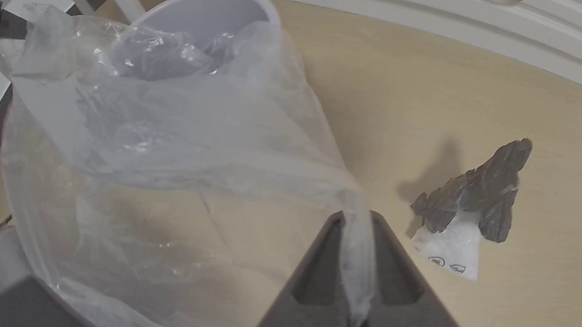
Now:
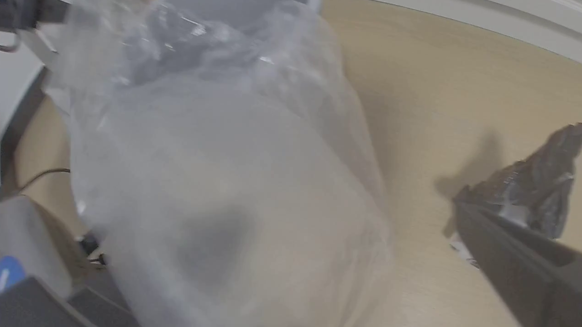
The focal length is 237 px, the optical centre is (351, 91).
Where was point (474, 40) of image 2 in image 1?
[435, 49]
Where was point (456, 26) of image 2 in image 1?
[419, 36]
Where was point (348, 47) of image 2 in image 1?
[314, 59]
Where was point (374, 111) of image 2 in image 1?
[340, 123]
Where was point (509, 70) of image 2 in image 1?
[468, 78]
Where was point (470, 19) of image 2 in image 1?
[432, 29]
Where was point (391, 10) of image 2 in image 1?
[357, 21]
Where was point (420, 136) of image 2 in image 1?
[383, 145]
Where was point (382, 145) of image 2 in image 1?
[347, 155]
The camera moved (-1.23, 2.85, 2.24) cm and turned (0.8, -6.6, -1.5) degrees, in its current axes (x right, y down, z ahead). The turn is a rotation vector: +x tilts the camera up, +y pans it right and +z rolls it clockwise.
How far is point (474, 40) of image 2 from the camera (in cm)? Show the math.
In image 1: (435, 49)
Lens distortion: too large to triangulate
Depth by eye ≈ 47.4 cm
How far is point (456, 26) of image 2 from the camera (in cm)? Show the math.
In image 1: (419, 36)
Lens distortion: too large to triangulate
Depth by eye ≈ 50.1 cm
